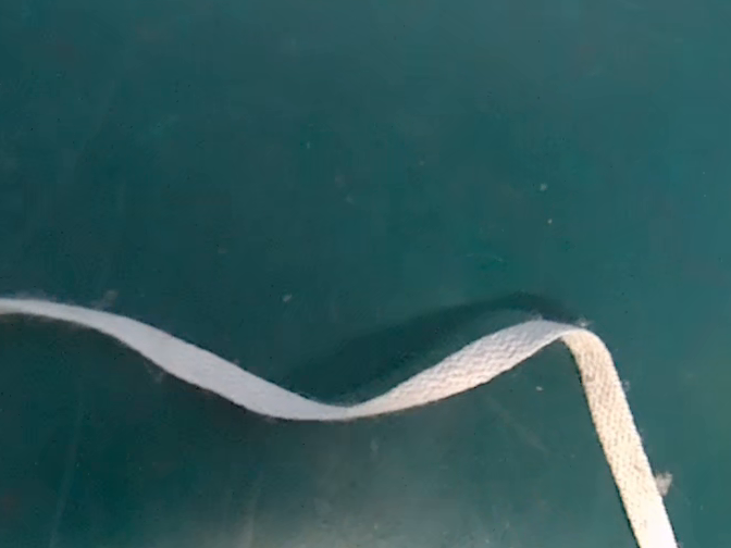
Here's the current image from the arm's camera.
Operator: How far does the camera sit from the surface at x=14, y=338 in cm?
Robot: 12.9 cm
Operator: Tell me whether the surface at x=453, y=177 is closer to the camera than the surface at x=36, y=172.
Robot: No
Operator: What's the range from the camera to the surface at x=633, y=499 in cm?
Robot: 17.1 cm
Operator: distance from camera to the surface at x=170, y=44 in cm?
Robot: 14.2 cm
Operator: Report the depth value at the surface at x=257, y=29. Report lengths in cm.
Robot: 14.8 cm
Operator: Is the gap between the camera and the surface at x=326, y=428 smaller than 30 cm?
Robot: Yes
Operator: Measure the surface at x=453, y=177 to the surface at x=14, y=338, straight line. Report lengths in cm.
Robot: 9.3 cm
